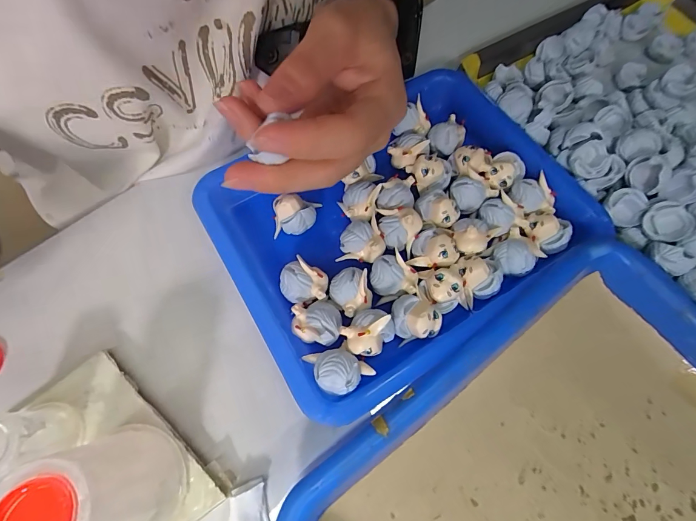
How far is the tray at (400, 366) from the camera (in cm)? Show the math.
Opposite edges: (275, 364), (592, 198)
Real size ~ 23.3 cm
Size in the image = sqrt((592 - 275)**2 + (364 - 198)**2) = 358 px
Focal length ~ 360 px
Distance = focal length * real size / size in the image = 360 * 23.3 / 358 = 23.4 cm
